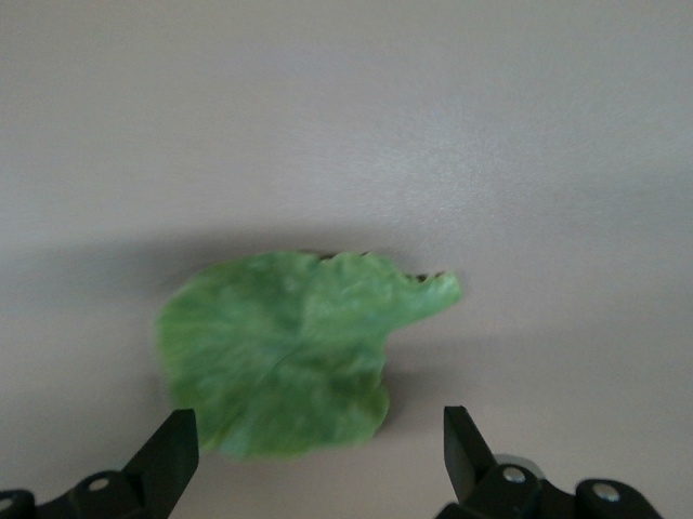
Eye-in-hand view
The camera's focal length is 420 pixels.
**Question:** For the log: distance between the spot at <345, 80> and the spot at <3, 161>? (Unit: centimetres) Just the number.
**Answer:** 16.0

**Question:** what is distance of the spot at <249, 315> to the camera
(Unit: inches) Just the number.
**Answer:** 8.1

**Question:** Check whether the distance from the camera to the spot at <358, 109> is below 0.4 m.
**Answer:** yep

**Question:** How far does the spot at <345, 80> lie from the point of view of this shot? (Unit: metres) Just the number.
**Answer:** 0.191

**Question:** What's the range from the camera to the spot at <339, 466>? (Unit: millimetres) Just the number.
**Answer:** 210

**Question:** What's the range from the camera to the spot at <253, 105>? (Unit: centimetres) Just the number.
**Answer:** 19.1

